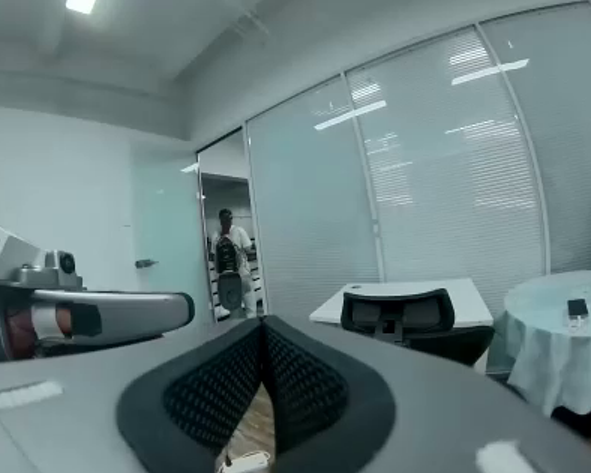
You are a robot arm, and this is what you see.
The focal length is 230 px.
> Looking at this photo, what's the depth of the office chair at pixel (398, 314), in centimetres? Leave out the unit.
63.3
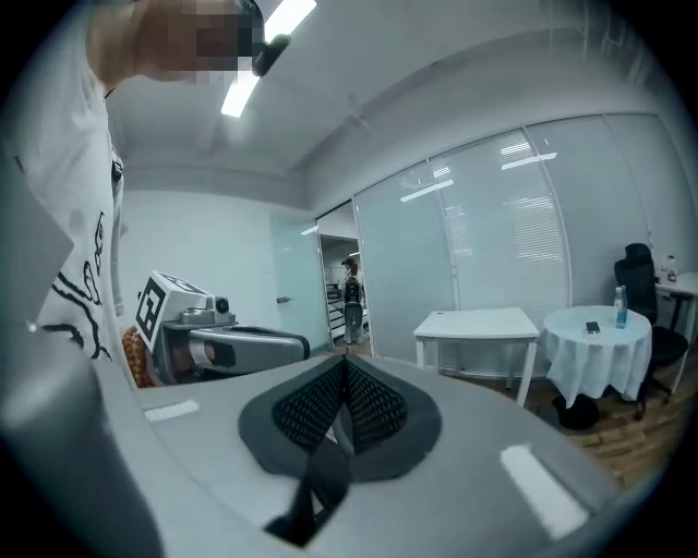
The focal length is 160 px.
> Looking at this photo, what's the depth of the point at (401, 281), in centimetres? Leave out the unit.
206.4
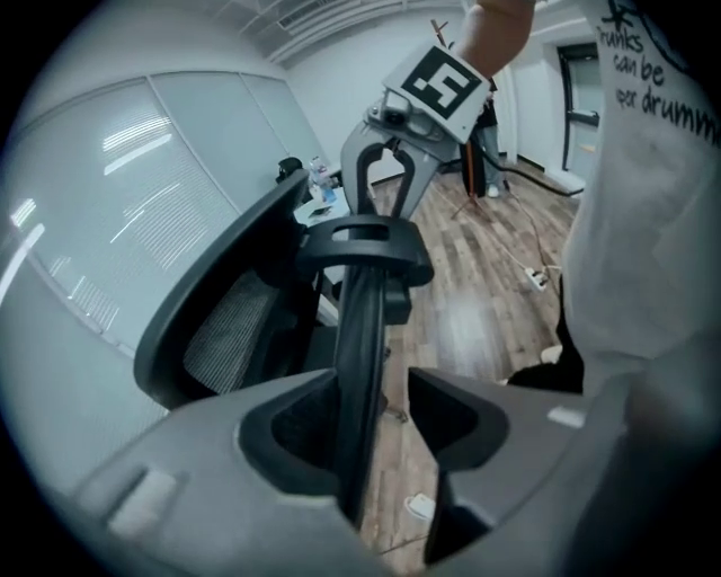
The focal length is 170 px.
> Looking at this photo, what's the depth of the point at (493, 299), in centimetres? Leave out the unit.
106.7
